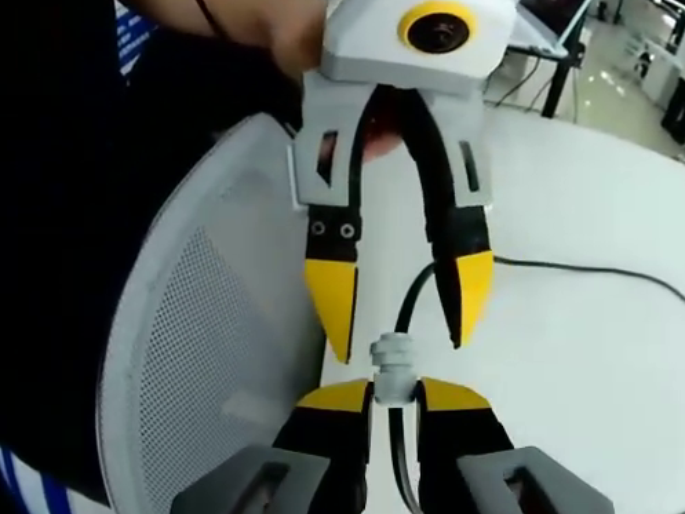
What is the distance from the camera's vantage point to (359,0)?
64 millimetres

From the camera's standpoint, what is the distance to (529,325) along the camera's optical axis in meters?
0.25

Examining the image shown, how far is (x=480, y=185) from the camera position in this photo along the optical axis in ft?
0.41

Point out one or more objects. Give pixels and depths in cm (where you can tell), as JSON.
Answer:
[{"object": "gland", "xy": [394, 364], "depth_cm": 11.5}, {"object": "cable", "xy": [416, 288]}]

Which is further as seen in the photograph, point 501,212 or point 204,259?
point 501,212

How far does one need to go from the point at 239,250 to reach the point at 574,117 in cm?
249.4

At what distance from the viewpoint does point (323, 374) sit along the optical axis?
0.875ft

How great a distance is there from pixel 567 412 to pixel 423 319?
0.19m

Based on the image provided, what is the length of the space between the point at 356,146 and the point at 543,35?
0.53 meters

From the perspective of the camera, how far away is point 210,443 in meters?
0.20

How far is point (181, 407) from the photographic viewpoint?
18.7cm

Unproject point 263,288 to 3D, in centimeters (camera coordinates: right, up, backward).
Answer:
(-7.6, -3.1, -27.3)

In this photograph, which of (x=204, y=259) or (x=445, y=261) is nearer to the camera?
(x=445, y=261)

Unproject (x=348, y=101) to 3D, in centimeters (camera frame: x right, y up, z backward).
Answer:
(0.1, 6.7, -11.4)

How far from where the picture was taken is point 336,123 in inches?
4.57

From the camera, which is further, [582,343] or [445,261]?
[582,343]

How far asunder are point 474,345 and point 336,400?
217 mm

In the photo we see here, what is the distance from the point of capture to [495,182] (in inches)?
13.84
